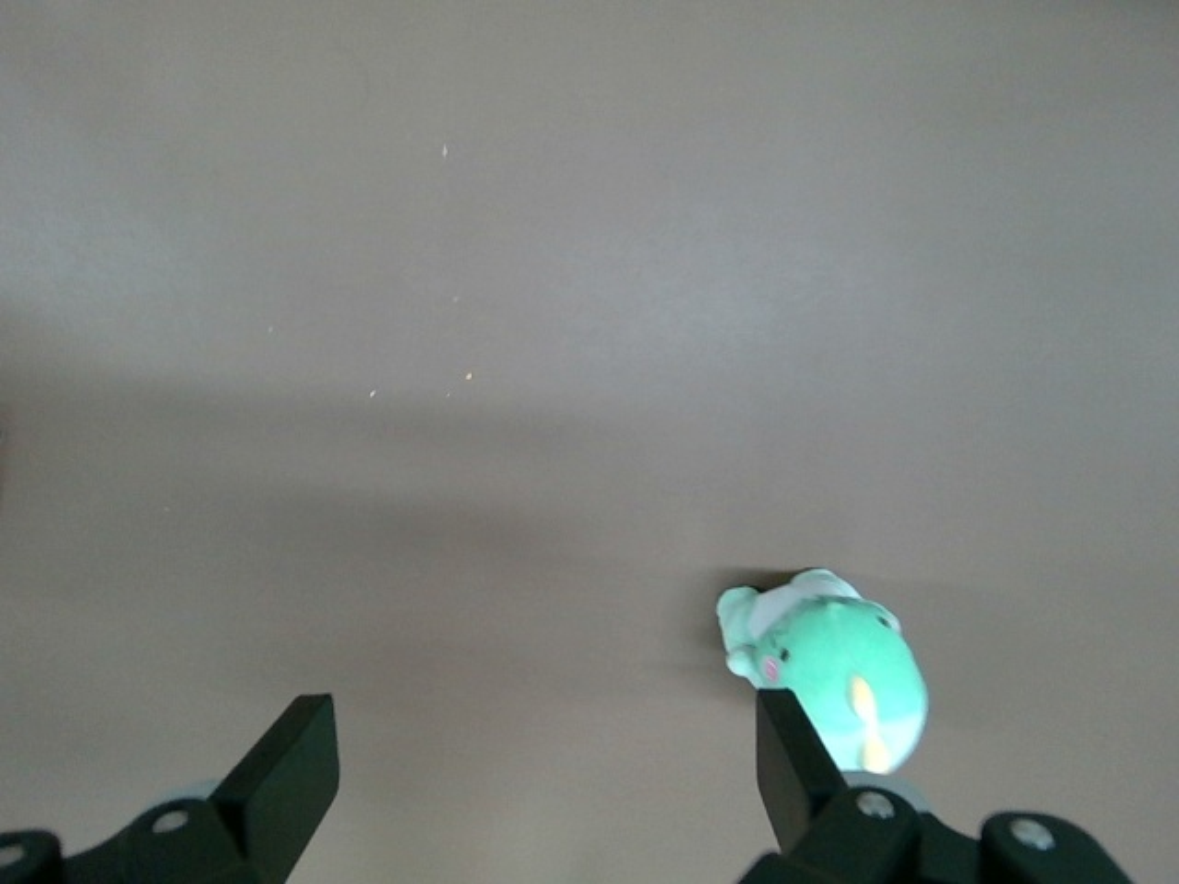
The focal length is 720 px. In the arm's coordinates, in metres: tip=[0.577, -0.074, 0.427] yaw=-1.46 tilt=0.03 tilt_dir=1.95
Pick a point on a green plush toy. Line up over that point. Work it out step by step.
Green plush toy: at (804, 636)
Where the gripper would land: (592, 451)
Gap right in the image: about 0.139 m
Gap up in the image: about -0.101 m
Image right, in the arm's axes = (cos(yaw), sin(yaw)) = (cos(-1.46), sin(-1.46)) = (0.111, -0.994)
Image up, in the arm's axes = (-sin(yaw), cos(yaw)) = (0.994, 0.111)
Move = gap right * image right + gap up * image up = 0.139 * (0.111, -0.994) + (-0.101) * (0.994, 0.111) = (-0.085, -0.149) m
Target = tip + move = (0.577, -0.074) + (-0.085, -0.149) = (0.492, -0.223) m
Distance to move = sqrt((-0.085)^2 + (-0.149)^2) = 0.172 m
Lined up already (within 0.02 m)? 0.172 >= 0.02, so no
